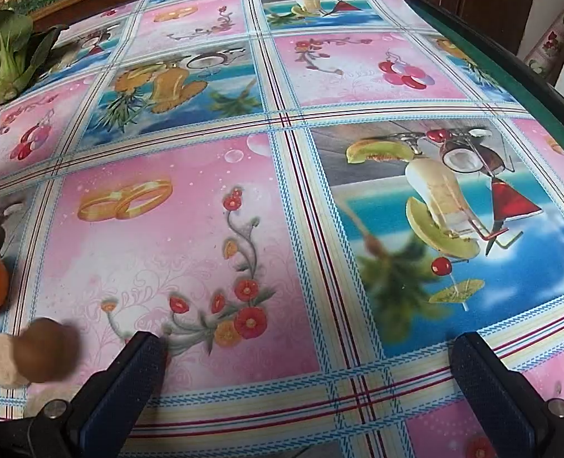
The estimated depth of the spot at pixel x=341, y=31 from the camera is 278 millimeters.
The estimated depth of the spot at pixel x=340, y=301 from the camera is 122 millimeters.
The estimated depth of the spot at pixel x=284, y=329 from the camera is 117 millimeters.
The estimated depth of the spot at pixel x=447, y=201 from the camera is 148 millimeters.
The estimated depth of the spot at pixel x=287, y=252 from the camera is 136 millimeters.
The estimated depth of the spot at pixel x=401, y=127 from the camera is 182 millimeters.
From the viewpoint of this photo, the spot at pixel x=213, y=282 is 129 millimeters away.
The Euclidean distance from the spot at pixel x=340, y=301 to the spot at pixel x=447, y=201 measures 75 millimeters.
